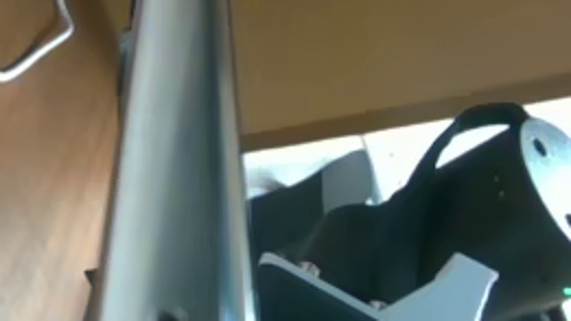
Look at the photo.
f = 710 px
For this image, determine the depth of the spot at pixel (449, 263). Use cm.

~19.1 centimetres

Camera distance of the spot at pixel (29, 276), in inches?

~24.0 inches

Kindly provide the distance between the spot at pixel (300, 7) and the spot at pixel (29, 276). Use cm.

~49.2 centimetres

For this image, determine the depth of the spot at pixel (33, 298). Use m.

~0.607 metres

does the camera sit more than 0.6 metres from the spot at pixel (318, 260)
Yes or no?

no

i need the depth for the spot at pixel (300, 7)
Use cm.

~91.6 centimetres

